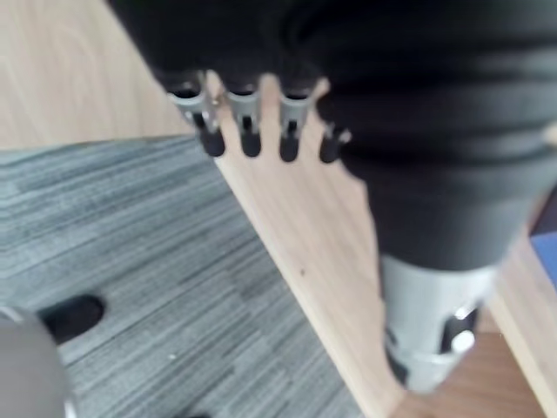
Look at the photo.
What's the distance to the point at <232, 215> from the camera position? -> 63.2 centimetres
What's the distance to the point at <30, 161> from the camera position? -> 47.6 centimetres
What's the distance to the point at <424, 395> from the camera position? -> 59.7 centimetres
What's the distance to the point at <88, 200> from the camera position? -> 50.4 centimetres
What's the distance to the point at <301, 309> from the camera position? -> 65.6 centimetres
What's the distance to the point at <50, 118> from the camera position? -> 38.1 centimetres
